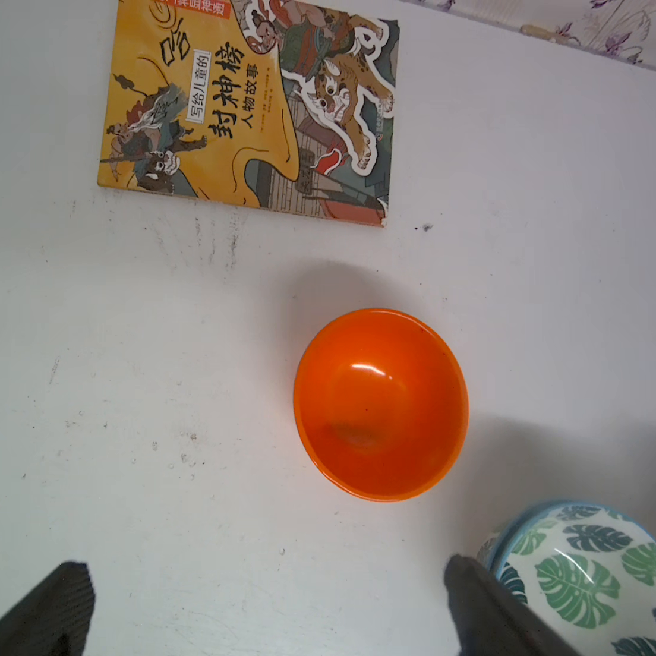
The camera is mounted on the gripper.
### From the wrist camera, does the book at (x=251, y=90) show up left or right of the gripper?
Left.

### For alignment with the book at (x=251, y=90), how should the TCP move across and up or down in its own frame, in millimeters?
Left by 15 mm, up by 118 mm.

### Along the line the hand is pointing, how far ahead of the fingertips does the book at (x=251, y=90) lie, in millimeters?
Approx. 317 mm.

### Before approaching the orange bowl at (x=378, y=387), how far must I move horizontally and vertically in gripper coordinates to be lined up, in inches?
Right by 3.1 in, down by 2.6 in.

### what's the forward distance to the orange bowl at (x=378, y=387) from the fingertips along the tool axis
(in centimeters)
Approx. 18.9 cm.

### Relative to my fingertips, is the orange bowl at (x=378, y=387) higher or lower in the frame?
Higher.

